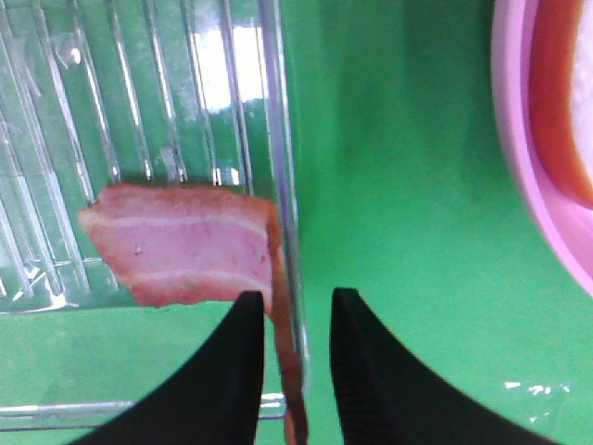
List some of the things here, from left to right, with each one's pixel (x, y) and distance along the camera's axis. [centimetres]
- clear plastic tray: [94, 94]; 14.5 cm
- bacon slice: [191, 244]; 16.1 cm
- pink bowl: [567, 226]; 14.3 cm

